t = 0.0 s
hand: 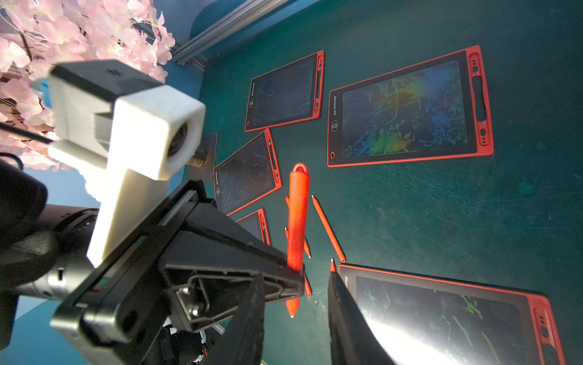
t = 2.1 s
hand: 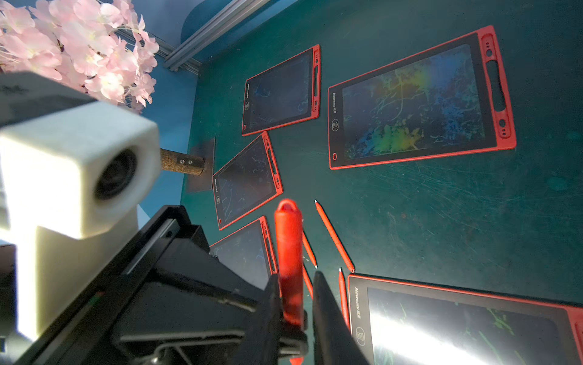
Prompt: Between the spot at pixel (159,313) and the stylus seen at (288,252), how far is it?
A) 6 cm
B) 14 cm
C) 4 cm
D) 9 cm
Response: A) 6 cm

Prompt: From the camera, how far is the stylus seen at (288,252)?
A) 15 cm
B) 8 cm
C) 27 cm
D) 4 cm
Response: B) 8 cm

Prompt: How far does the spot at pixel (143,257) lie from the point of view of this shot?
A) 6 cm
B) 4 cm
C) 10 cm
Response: C) 10 cm

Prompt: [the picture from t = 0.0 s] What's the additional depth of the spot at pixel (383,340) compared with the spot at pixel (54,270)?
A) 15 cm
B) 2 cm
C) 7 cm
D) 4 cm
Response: A) 15 cm

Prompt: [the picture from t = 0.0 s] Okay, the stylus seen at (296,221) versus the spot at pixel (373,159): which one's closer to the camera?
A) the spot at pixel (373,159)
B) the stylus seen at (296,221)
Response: B) the stylus seen at (296,221)

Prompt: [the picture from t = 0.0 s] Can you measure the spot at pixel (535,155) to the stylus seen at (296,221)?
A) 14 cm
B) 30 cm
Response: B) 30 cm

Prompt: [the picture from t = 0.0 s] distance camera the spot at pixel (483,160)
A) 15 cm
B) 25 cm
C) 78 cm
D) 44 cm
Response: B) 25 cm

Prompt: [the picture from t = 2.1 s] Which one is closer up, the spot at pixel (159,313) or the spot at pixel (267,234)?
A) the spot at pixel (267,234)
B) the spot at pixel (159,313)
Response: B) the spot at pixel (159,313)

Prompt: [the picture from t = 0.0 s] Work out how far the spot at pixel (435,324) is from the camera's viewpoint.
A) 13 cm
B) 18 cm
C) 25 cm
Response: C) 25 cm

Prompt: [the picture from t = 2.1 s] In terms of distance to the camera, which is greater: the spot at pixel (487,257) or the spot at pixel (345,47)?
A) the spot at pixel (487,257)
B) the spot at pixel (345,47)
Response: B) the spot at pixel (345,47)

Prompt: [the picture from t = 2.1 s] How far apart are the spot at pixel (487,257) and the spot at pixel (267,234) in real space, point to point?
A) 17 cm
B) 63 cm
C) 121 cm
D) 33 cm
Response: D) 33 cm

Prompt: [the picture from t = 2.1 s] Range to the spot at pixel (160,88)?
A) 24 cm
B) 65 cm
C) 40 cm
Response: B) 65 cm

